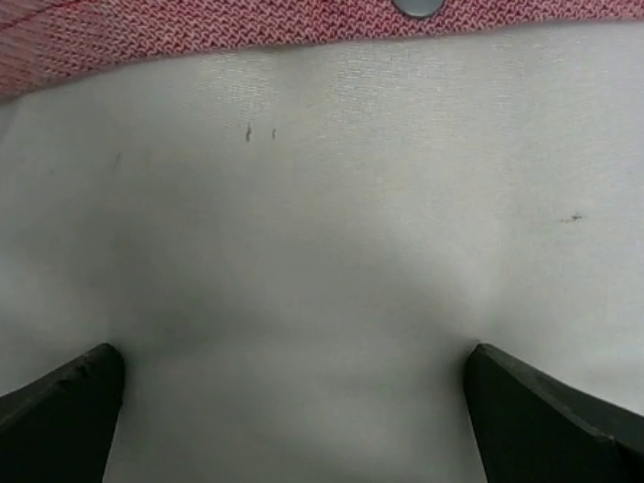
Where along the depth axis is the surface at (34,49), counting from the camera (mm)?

That's 133 millimeters.

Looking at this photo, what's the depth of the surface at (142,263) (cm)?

It's about 14.1 centimeters away.

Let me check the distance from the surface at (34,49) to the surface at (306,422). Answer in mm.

Estimated: 112 millimeters.

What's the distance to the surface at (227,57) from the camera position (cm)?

Estimated at 13.3 centimeters.

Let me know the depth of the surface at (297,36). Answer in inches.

Somewhere near 5.2 inches.

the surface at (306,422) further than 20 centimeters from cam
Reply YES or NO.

NO

